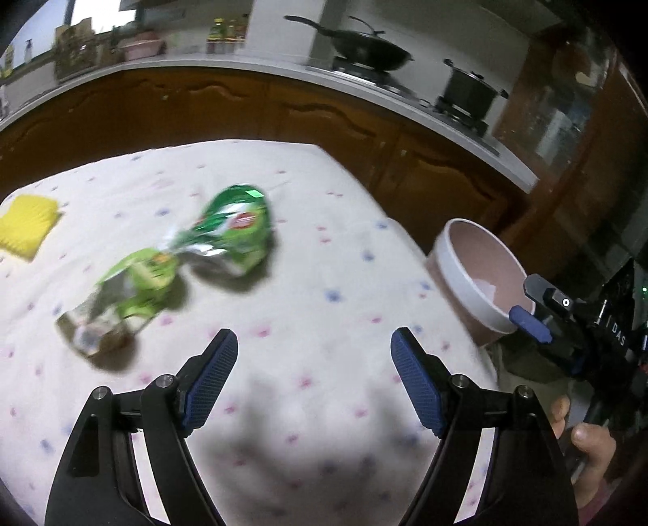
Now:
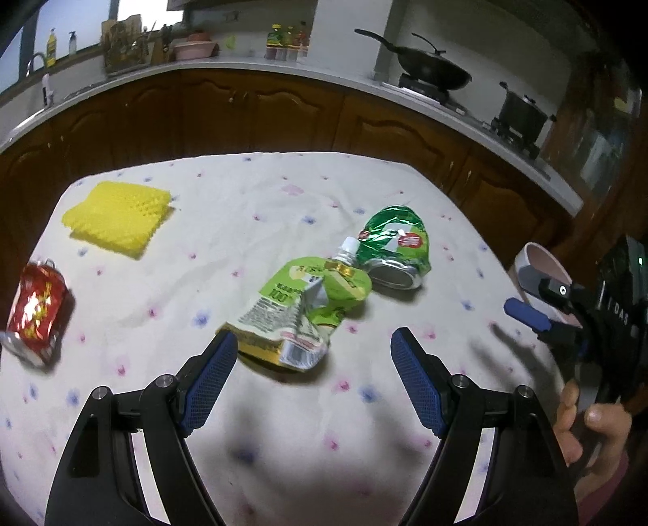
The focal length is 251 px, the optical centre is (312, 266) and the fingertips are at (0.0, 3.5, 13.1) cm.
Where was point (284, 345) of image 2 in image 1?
[77, 332]
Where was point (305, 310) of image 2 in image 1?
[112, 300]
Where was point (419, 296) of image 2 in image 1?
[260, 285]
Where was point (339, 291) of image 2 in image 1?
[140, 282]
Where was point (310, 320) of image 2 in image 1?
[121, 310]
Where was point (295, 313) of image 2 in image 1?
[94, 302]
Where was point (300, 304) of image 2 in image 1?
[100, 294]
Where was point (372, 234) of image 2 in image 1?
[208, 218]
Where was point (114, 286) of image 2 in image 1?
[13, 286]
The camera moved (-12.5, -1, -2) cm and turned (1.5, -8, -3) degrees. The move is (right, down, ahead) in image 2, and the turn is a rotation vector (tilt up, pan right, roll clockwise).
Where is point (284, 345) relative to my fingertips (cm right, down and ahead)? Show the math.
Match in image 1: (77, 332)
Lens distortion: too large to triangulate
Depth ≈ 14.7 cm
Right of the camera ≈ -1.7 cm
Down from the camera ≈ 4.9 cm
From the fingertips = (right, down, depth) - fingertips = (-1.7, 4.9, 14.7) - (0.0, 3.5, 13.1) = (-1.7, 1.4, 1.6) cm
Between the fingers? maybe
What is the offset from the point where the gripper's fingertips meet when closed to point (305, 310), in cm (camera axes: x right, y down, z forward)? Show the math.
Match in image 1: (112, 300)
Lens distortion: too large to triangulate
Depth ≈ 18.4 cm
Right of the camera = (x - centre x) × depth / focal length = (305 - 312) × 18.4 / 251 = -0.5 cm
Down from the camera = (y - centre y) × depth / focal length = (310 - 266) × 18.4 / 251 = 3.2 cm
From the fingertips = (right, down, depth) - fingertips = (-0.5, 3.2, 18.4) - (0.0, 3.5, 13.1) = (-0.5, -0.3, 5.3) cm
Between the fingers? no
